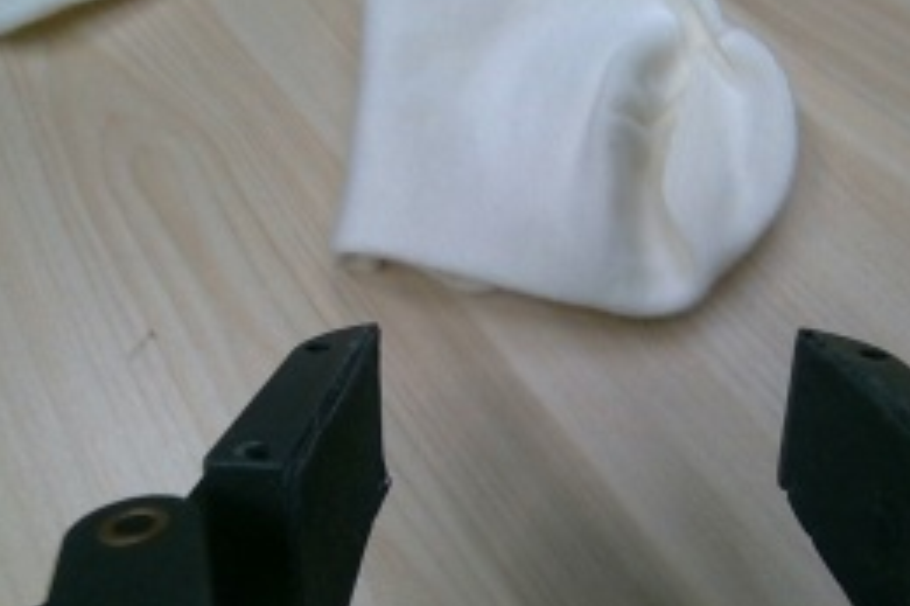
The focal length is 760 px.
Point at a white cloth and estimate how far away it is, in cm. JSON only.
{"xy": [575, 145], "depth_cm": 14.3}
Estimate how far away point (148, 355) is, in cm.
15.4
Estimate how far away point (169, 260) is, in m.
0.163
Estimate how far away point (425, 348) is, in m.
0.148
